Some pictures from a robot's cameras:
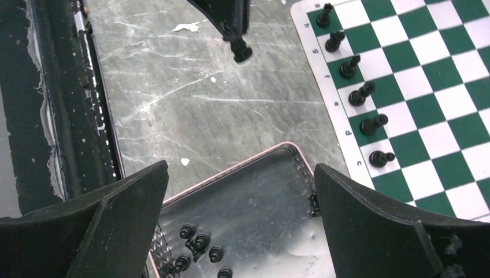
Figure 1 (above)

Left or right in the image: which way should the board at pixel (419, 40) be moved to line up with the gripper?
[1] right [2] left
2
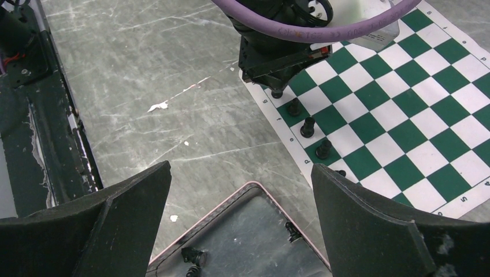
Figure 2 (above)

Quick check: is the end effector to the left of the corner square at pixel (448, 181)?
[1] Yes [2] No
1
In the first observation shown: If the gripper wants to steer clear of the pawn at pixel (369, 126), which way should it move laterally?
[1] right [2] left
2
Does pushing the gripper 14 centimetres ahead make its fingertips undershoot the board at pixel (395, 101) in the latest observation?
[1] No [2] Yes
2
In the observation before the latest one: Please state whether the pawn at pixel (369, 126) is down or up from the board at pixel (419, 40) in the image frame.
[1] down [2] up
1
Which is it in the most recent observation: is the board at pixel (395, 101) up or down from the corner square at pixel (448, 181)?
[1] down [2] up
2
